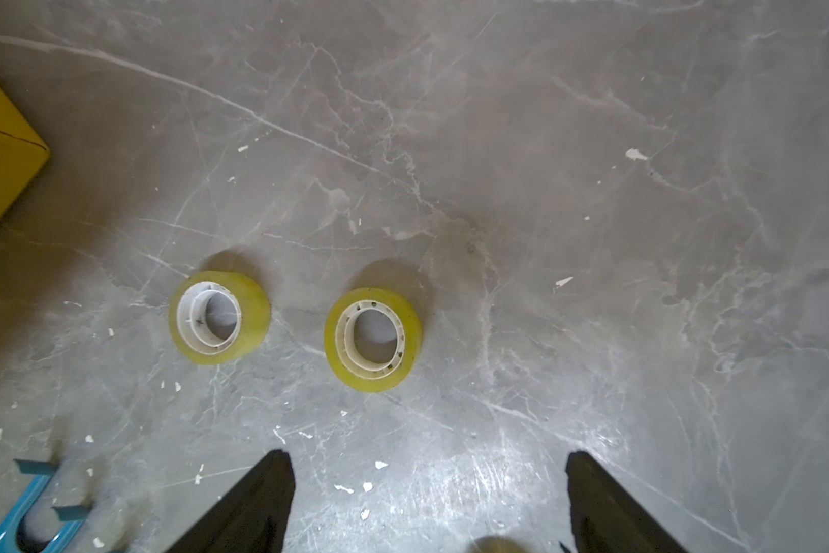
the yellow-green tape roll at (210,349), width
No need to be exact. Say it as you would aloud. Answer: fifty millimetres
